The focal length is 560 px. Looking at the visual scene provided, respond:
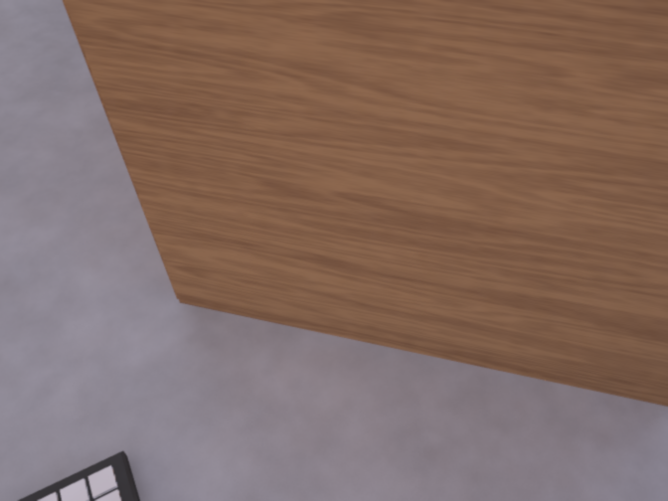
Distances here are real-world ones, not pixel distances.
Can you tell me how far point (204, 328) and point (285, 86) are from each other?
0.867 ft

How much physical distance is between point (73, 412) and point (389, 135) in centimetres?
33.6

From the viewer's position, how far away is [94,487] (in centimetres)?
39.8

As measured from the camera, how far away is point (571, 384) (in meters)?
0.456

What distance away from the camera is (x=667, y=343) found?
388 mm

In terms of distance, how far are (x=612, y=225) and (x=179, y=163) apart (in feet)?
0.921

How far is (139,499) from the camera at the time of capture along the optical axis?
405 millimetres

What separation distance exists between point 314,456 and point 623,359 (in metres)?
0.246

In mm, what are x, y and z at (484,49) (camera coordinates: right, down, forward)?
(73, -98, 267)

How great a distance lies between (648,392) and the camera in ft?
1.432

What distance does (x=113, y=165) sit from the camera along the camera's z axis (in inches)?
25.76

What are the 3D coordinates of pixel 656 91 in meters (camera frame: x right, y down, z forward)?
(0.154, -0.076, 0.259)

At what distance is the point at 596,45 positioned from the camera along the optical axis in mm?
251

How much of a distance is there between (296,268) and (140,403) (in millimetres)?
168

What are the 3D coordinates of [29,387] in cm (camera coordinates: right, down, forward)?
(-25.0, 11.2, 47.0)

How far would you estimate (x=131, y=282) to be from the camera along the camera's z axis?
540 millimetres

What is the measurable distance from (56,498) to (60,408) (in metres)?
0.082

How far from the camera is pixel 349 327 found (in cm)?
48.0

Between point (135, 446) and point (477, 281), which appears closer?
point (477, 281)
